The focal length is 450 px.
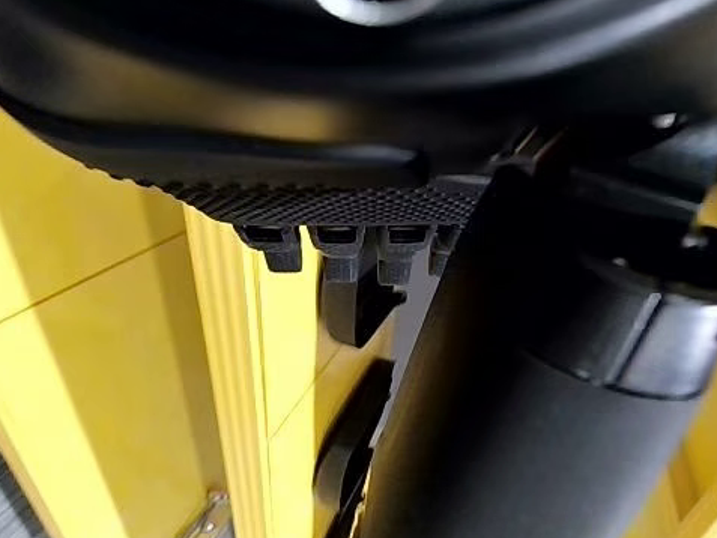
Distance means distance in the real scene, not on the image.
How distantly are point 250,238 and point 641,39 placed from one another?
103 mm

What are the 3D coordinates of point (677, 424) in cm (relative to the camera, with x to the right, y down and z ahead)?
(3.7, 1.8, 5.0)

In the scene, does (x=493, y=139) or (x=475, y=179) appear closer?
(x=493, y=139)

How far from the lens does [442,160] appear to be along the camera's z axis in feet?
0.206

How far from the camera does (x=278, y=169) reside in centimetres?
6.5

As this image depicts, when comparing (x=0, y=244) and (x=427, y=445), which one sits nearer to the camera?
(x=427, y=445)

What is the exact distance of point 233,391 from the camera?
39.5 cm

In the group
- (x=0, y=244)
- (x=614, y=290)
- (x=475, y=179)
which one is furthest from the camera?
(x=0, y=244)

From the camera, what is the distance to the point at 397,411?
0.226 ft

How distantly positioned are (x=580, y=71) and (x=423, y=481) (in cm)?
5.3

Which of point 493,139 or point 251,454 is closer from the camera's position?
point 493,139

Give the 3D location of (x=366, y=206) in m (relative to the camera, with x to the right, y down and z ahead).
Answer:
(0.001, -0.012, 0.091)

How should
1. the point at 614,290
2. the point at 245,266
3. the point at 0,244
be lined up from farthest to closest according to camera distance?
1. the point at 0,244
2. the point at 245,266
3. the point at 614,290

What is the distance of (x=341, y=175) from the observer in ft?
0.215

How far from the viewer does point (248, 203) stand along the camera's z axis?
0.092m

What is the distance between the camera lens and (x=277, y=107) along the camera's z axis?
0.053 m

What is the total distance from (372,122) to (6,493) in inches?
41.87

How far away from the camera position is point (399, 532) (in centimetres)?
6.5

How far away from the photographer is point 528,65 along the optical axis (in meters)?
0.047

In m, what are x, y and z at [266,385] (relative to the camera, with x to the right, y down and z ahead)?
(-0.080, 0.103, 0.392)

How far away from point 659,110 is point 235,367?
37.1cm

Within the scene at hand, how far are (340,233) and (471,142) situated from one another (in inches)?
3.23

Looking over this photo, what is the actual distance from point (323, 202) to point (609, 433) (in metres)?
0.061
